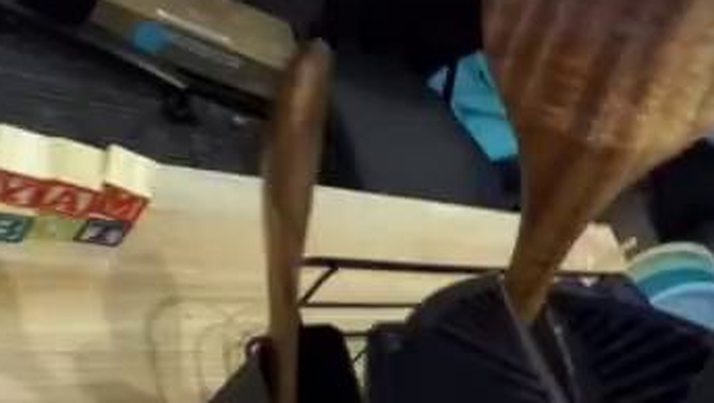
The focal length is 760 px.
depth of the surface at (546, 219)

17.1 centimeters

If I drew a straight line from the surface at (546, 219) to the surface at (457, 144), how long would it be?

154.8 centimeters

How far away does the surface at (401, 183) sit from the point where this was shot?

147.3 centimeters

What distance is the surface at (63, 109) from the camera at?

166.7 centimeters

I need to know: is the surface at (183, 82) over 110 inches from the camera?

no

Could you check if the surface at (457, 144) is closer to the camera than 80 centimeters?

no

